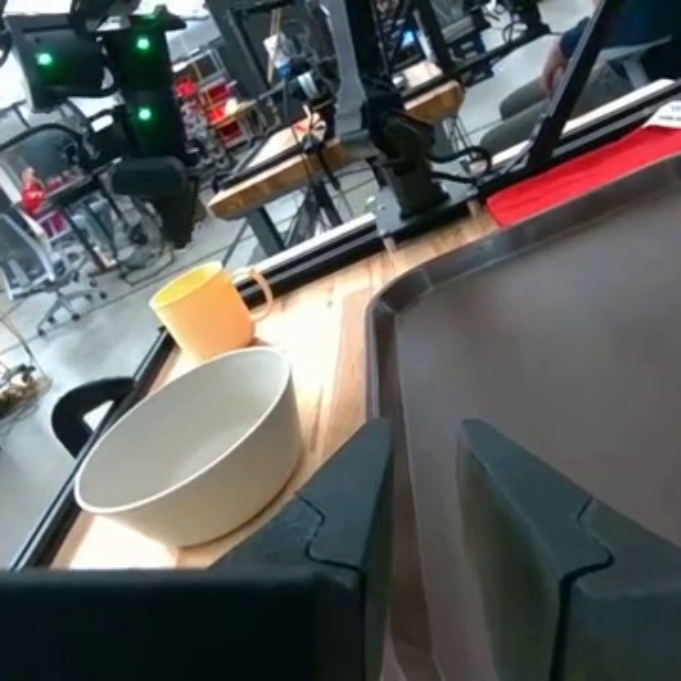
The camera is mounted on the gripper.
Question: For someone behind the camera facing the same way, is the white bowl at pixel (173, 437) on their right-hand side?
Answer: no

Question: For a narrow frame that holds only half the photo, right or left, which half should go in so the white bowl at pixel (173, 437) is included?
Answer: left

